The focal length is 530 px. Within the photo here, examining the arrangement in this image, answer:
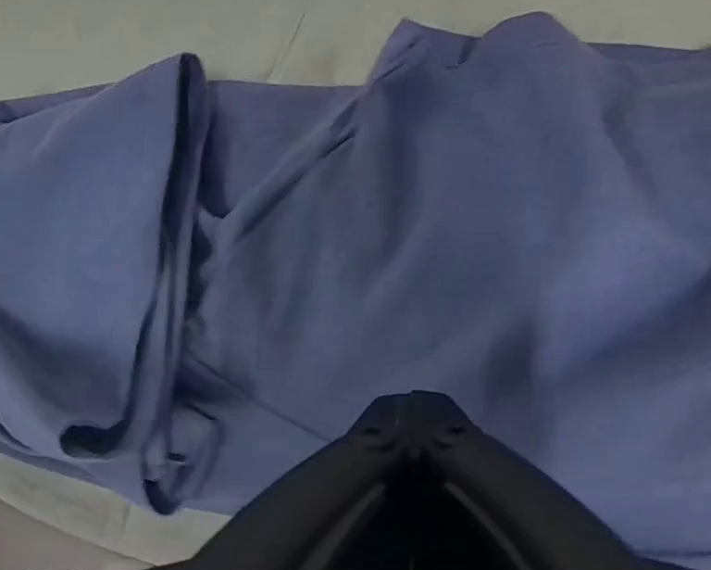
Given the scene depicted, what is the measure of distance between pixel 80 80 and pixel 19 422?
19.1 cm

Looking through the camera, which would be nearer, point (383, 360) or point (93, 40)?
point (383, 360)

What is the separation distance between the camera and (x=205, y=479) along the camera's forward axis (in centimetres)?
15.9

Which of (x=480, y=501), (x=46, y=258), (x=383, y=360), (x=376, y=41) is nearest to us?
(x=480, y=501)

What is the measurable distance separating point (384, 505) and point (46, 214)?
17.0 cm

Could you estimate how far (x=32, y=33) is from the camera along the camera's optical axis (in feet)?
0.936

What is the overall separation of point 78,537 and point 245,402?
11.9 centimetres

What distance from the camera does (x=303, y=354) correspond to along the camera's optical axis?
161mm

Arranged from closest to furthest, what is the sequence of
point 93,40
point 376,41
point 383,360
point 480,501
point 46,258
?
1. point 480,501
2. point 383,360
3. point 46,258
4. point 376,41
5. point 93,40

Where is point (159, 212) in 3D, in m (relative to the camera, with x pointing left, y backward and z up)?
(0.065, -0.166, 0.022)

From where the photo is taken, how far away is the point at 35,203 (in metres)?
0.184

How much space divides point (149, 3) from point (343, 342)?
0.226 metres

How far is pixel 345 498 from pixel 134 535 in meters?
0.158

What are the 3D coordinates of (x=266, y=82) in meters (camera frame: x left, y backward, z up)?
(0.039, -0.207, 0.083)

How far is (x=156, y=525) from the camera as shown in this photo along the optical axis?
186 mm

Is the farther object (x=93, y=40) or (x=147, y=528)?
(x=93, y=40)

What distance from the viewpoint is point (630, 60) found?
0.168 metres

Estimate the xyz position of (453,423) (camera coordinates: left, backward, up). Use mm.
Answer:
(-17, -92, -25)

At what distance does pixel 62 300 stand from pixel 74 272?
0.012 metres

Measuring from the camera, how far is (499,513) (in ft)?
0.232

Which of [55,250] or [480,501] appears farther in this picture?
[55,250]

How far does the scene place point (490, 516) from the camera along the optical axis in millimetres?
72

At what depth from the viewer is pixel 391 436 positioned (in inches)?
3.59
